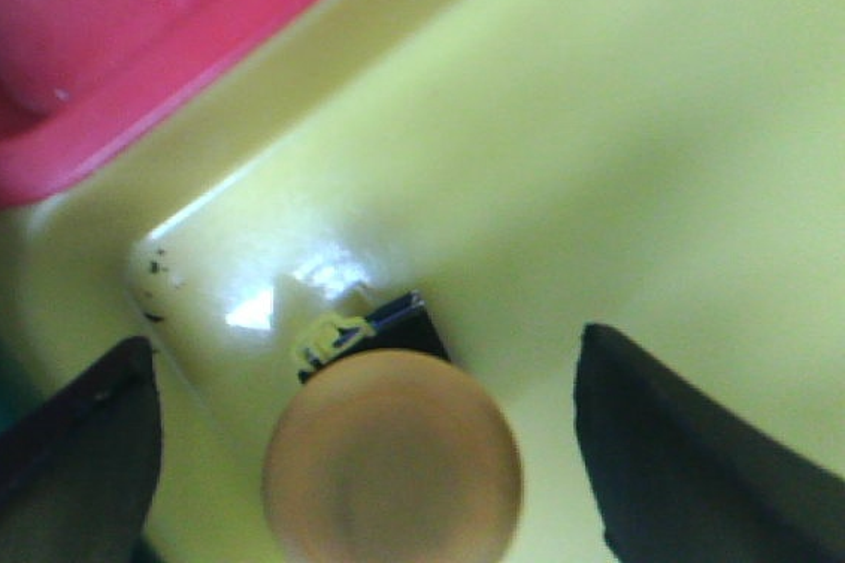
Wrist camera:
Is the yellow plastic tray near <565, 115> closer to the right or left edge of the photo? Right
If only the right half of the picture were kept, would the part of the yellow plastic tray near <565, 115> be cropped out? No
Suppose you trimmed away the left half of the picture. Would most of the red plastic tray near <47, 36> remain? No
